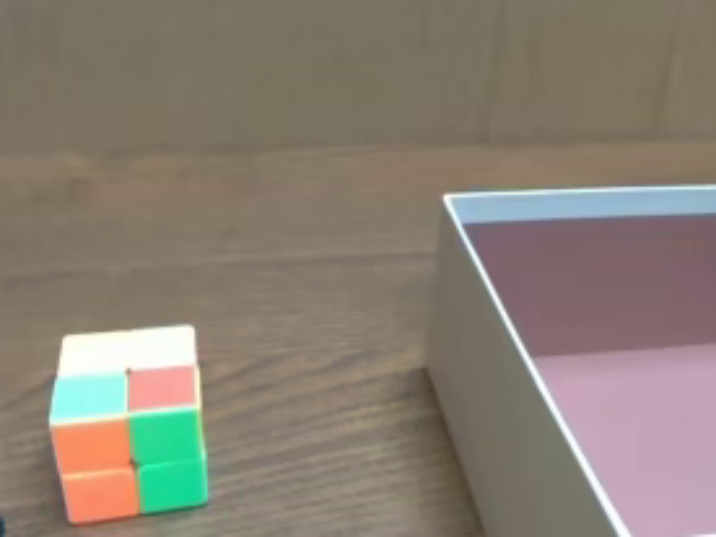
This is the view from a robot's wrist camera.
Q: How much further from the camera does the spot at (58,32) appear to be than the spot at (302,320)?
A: approximately 120 millimetres
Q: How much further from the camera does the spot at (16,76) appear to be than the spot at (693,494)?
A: approximately 228 millimetres
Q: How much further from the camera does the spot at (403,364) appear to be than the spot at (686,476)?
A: approximately 59 millimetres
